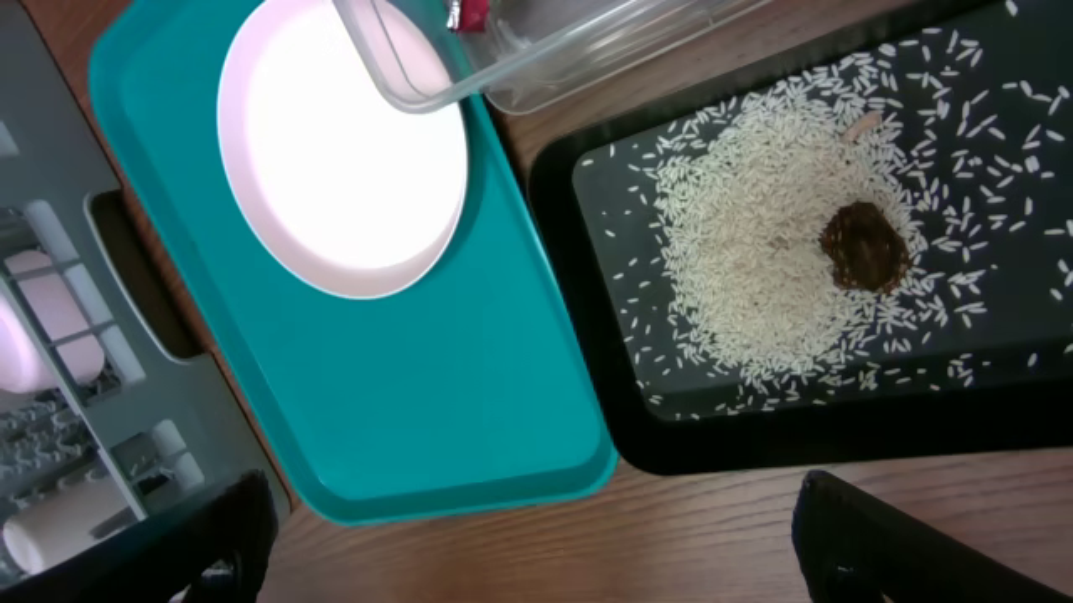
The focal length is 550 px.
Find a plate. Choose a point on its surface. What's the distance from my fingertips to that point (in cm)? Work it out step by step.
Where the fingertips would meet: at (530, 498), depth ~ 9.5 cm
Plate: at (344, 166), depth ~ 35.0 cm
Ahead = object depth - fingertip depth = 35.0 - 9.5 = 25.5 cm
Right of the fingertips ~ -12.1 cm
Down from the fingertips ~ -12.0 cm
Total distance = sqrt(ahead**2 + right**2 + down**2) = sqrt(25.5**2 + (-12.1)**2 + (-12.0)**2) = 30.7 cm
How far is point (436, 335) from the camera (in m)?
0.37
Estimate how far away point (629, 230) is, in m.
0.30
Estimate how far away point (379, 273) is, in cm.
36.1
